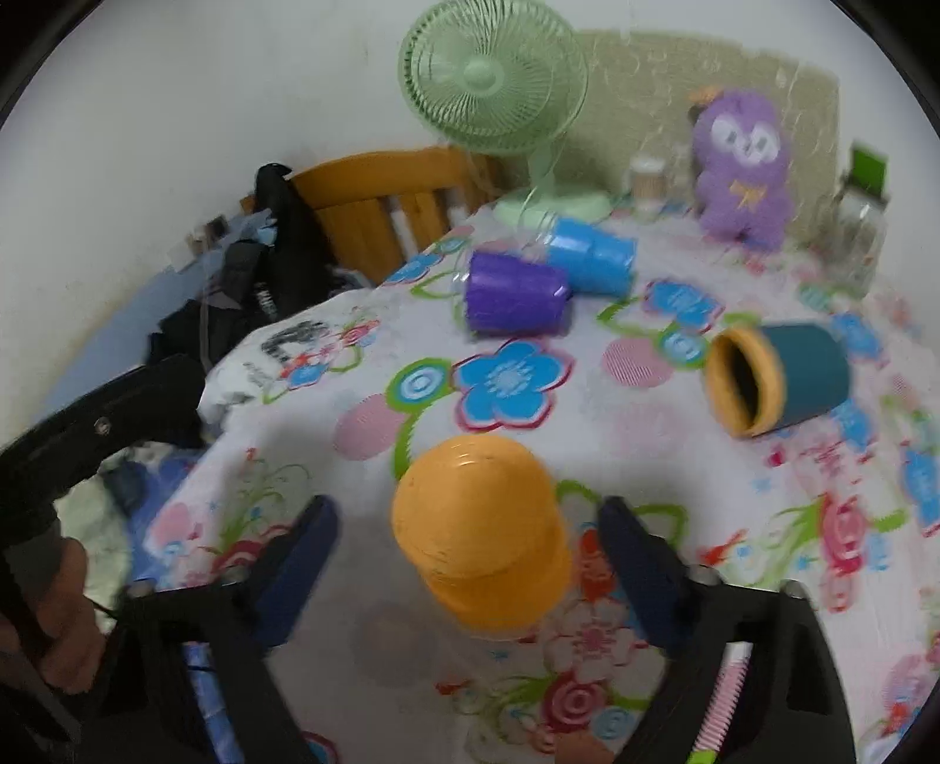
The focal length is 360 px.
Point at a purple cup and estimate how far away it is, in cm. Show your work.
Position in the image: (514, 295)
Opposite edges: (466, 290), (567, 304)
Size in the image = √((567 − 466)² + (304 − 290)²) = 102 px
True size ≈ 7.2 cm
Distance = focal length × true size / size in the image = 360 × 7.2 / 102 = 25.4 cm
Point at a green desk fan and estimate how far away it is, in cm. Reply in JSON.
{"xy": [517, 101], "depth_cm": 27.6}
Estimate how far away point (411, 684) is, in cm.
13.4
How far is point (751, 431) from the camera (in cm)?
15.9
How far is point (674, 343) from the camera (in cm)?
24.1
